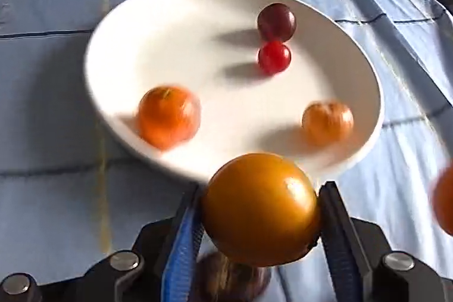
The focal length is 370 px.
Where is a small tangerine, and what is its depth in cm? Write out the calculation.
Position in the image: (169, 115)
Endpoints: (136, 118), (200, 118)
Size in pixels = 200 - 136 = 64 px
Real size ≈ 4.5 cm
Depth = focal length × real size / size in pixels = 370 × 4.5 / 64 = 26.0 cm
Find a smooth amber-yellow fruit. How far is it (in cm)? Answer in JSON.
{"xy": [260, 207], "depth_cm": 10.2}
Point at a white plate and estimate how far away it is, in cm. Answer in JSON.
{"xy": [147, 26], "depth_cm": 33.6}
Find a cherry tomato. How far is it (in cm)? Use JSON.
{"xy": [274, 58], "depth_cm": 32.9}
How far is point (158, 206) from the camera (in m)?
0.24
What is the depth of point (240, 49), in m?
0.36
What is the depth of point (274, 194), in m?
0.10
